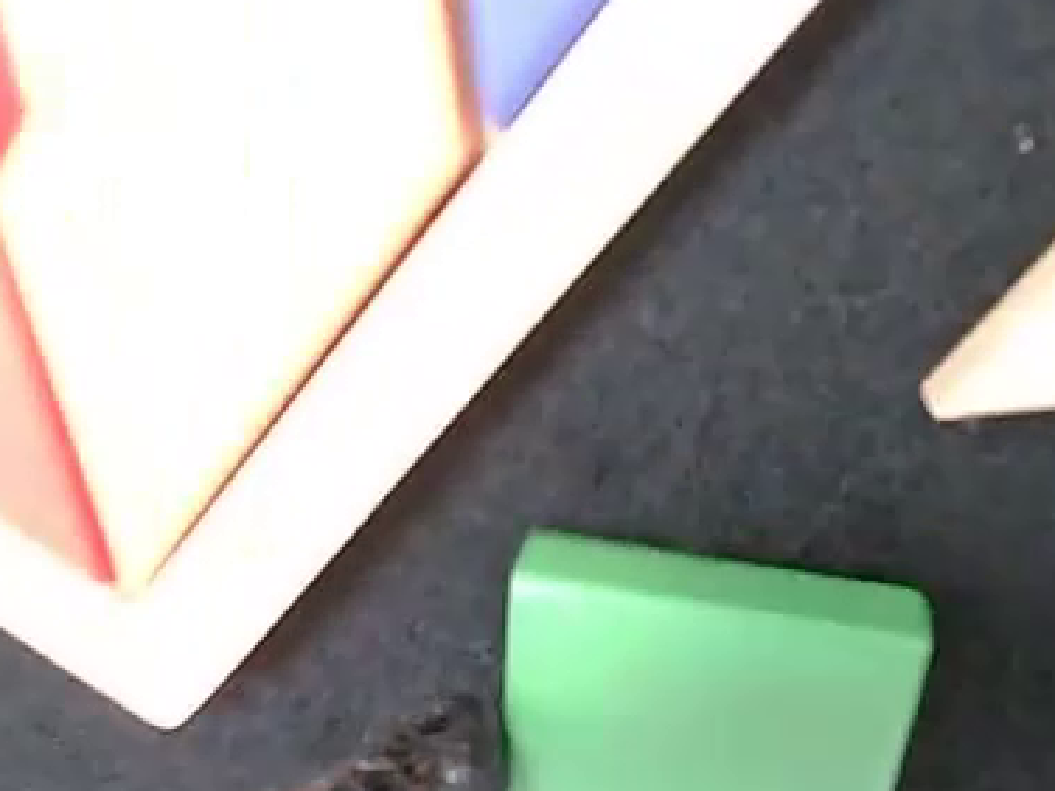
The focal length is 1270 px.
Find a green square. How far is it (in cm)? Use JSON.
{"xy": [705, 713], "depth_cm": 11.4}
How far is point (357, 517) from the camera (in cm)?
10.8
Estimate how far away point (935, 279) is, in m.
0.102
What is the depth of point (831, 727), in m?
0.113
